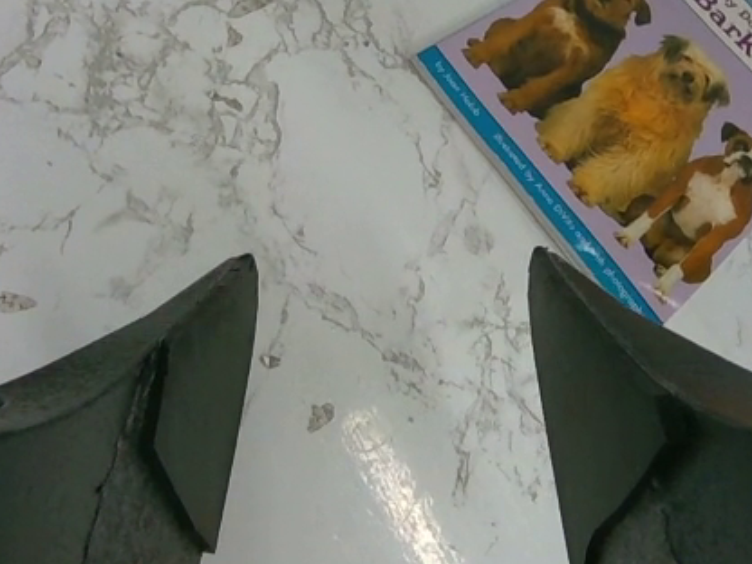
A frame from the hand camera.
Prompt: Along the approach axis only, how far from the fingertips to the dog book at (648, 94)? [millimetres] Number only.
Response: 169

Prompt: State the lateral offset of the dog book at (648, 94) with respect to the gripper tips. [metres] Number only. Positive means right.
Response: 0.12

